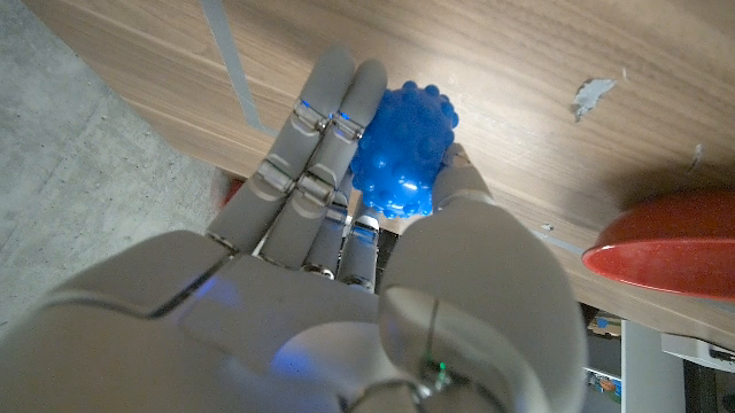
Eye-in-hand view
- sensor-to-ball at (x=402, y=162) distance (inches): 4.3
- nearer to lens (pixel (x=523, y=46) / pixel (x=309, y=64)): pixel (x=523, y=46)
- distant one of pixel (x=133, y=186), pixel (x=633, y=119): pixel (x=133, y=186)
